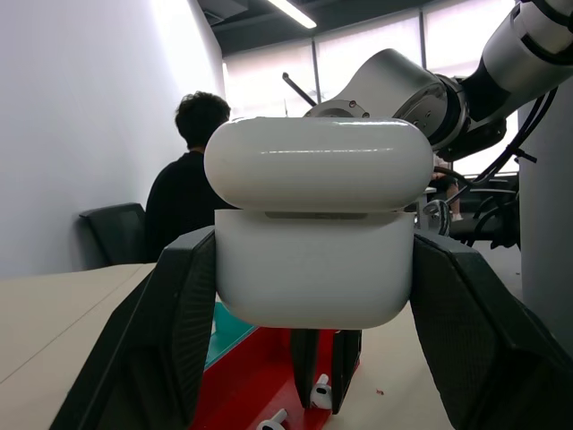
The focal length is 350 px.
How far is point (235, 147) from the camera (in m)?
0.08
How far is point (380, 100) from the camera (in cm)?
24.1
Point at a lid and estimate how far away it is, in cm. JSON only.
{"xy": [318, 164], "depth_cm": 7.7}
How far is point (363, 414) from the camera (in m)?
0.27
